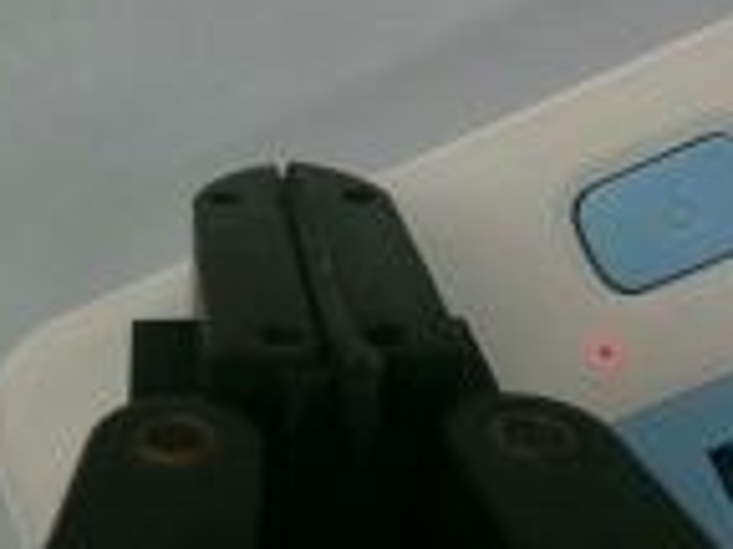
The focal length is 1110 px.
camera range to the point at (38, 88) (centimetres): 14.8
lens-to-point at (384, 383) distance (centimetres): 7.8
distance the point at (38, 88) to the point at (170, 190) (centimetres): 2.4
Euclidean distance the point at (557, 414) to the point at (68, 22) (centimetres): 10.0
the point at (12, 231) depth value (centimetres): 14.6
